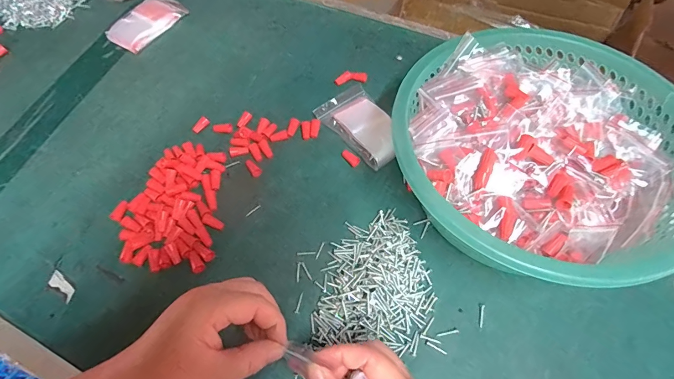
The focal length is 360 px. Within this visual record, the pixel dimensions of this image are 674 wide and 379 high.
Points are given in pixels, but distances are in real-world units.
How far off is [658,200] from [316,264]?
1.034ft

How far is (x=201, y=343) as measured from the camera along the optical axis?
0.783ft

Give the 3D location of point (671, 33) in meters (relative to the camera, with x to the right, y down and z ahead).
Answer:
(1.620, -0.755, 1.709)

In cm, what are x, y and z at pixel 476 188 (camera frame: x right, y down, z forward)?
(12.0, -0.1, 30.9)

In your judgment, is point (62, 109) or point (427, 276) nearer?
point (427, 276)

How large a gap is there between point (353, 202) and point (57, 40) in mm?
550

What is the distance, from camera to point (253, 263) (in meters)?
0.372

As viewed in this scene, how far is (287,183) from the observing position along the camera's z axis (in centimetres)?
41.4

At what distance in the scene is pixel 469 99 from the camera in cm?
34.8

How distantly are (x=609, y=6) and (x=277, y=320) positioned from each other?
1463 millimetres

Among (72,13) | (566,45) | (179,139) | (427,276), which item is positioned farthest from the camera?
(72,13)

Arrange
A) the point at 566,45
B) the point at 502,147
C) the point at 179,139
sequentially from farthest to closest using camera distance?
the point at 179,139
the point at 566,45
the point at 502,147

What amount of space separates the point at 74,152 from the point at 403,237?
41.3 centimetres

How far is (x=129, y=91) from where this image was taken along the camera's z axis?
0.503 m

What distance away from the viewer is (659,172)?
12.99 inches

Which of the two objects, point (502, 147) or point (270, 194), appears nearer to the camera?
point (502, 147)

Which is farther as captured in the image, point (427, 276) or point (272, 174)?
point (272, 174)

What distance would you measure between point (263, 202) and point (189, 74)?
24.5 centimetres

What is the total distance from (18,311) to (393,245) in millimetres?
372

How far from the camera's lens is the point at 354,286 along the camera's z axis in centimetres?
34.1

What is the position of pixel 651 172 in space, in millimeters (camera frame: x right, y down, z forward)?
(297, -16, 335)

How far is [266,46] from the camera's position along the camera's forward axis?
54.4 cm

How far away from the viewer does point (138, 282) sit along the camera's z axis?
36.4cm
